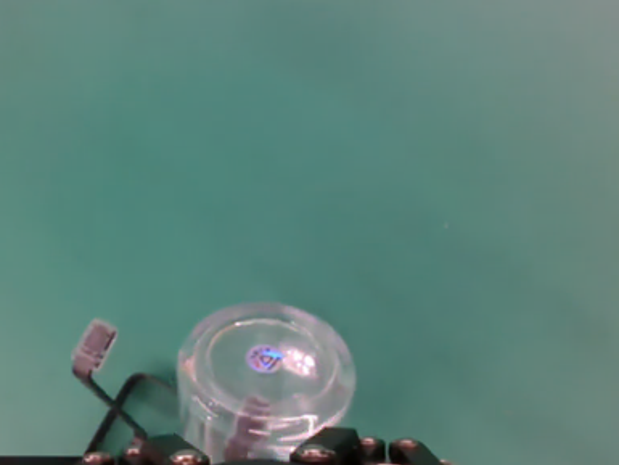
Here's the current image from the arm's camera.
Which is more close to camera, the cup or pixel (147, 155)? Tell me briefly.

The cup, it seems.

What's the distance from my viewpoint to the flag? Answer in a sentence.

This photo doesn't show any flag.

